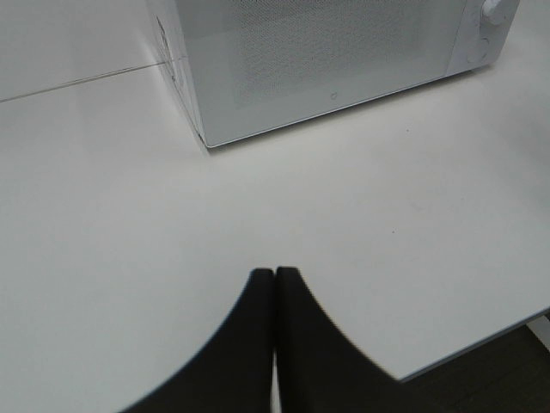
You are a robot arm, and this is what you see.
Can you tell if the spot at pixel <485, 40> is more than 0.2 m away from the camera? Return JSON.
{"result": true}

Can you tell if the spot at pixel <484, 391> is more than 0.7 m away from the camera? Return JSON.
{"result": true}

Can you tell if the spot at pixel <72, 311> is more than 0.21 m away from the camera? Return JSON.
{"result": true}

Can you tell if the spot at pixel <491, 366> is more than 2 m away from the camera? Return JSON.
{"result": false}

Can you tell if the spot at pixel <202, 283> is more than 0.25 m away from the camera? Return JSON.
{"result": true}

Can you tell if the spot at pixel <405, 364> is more than 0.16 m away from the camera? Return JSON.
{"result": true}

